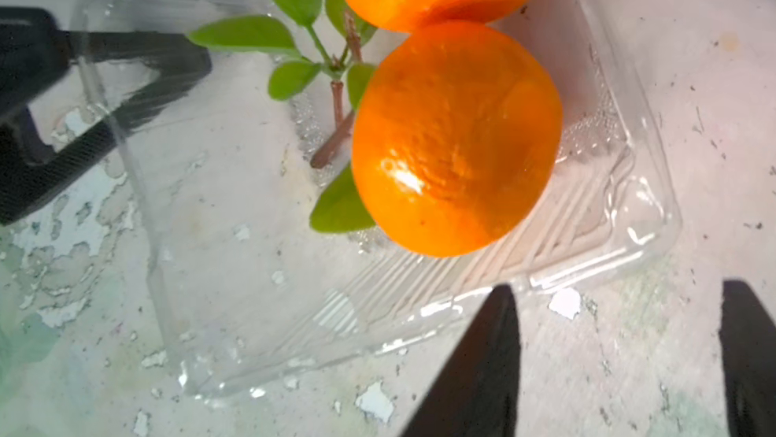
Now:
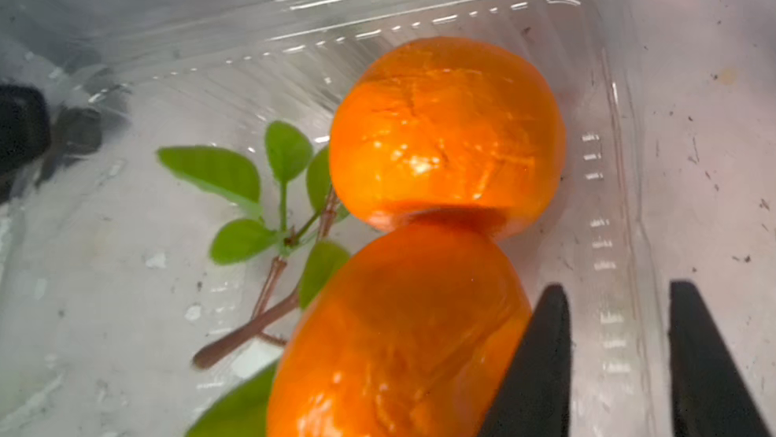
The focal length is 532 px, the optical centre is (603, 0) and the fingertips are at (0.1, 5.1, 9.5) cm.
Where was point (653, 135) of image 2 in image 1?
[655, 107]
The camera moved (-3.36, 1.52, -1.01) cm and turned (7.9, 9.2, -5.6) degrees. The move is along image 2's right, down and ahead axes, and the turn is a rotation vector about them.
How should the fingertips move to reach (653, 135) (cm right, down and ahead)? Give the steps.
Same point in image 1: (655, 107)
Lens distortion: small
With the camera's turn undone = (655, 107) rotated by (-7.9, -9.2, 5.6) degrees = (555, 186)
Shift in x = 555 − 653 = -98 px
Pixels from centre = 555 − 603 = -48 px
Depth = (focal length × move right − pixels from centre × move ahead) / shift = (532 × (-3.36) − (-48) × (-1.01)) / (-98) = (-1787.52 − 48.48) / (-98) = -1836 / (-98) = 18.7 cm
Right of the camera ≈ 1.8 cm
Down from the camera ≈ 4.4 cm
From the fingertips = (right, down, depth) − fingertips = (1.8, 4.4, 18.7) − (0.1, 5.1, 9.5) = (1.7, -0.7, 9.2) cm
Between the fingers? no
